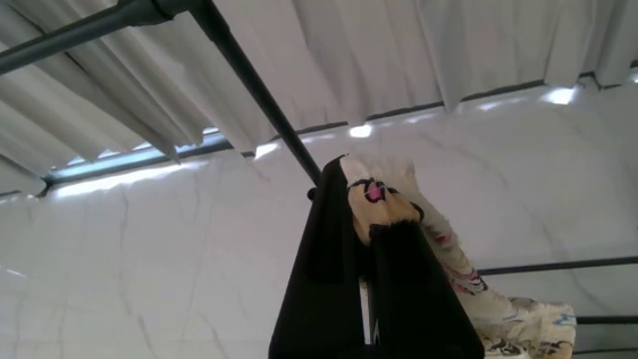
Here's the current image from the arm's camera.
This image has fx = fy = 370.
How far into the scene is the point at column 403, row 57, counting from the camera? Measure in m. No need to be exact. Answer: 1.4 m.
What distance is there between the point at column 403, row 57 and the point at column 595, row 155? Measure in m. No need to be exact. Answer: 0.7 m.
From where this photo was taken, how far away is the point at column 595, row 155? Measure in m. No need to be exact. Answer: 1.2 m.
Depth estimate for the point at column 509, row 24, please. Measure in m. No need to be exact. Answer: 1.2 m.
